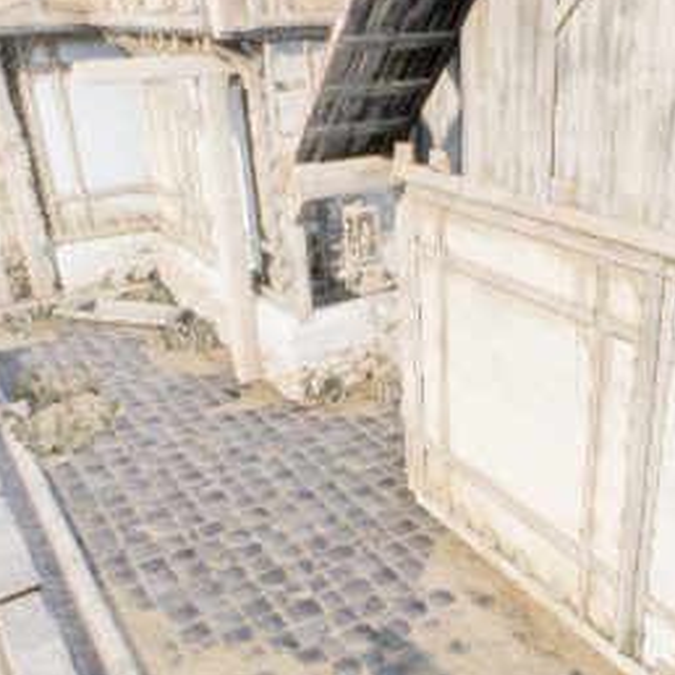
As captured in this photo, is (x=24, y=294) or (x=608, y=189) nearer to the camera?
(x=608, y=189)

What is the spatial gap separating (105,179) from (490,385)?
9027 mm

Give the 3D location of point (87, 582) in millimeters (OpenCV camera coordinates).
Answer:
(-1966, 2002, 6950)

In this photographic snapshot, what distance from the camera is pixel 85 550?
7515 millimetres

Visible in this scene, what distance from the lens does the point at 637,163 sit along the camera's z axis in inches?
172

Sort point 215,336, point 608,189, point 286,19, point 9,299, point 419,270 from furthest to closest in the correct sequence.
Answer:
point 9,299 > point 215,336 > point 286,19 > point 419,270 > point 608,189

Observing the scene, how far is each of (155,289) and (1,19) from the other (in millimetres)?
4035

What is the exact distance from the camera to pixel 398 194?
689cm

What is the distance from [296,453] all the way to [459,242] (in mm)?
3463

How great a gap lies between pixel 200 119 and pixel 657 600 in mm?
6921

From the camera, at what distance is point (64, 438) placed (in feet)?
30.8

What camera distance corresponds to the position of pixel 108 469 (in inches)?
348

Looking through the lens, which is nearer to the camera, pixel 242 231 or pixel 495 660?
pixel 495 660

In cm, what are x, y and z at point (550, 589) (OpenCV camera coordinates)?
(163, 193, 607)

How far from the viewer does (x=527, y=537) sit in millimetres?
6290

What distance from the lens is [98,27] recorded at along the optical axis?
41.0 ft

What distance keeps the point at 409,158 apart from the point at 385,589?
3367 mm

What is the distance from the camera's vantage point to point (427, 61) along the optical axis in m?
5.75

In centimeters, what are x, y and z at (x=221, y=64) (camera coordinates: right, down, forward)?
(-115, -285, 938)

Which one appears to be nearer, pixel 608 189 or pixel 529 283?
pixel 608 189

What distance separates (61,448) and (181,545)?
2419 mm

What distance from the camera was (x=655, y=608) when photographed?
16.6 feet

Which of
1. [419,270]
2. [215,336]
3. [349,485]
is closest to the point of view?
[419,270]
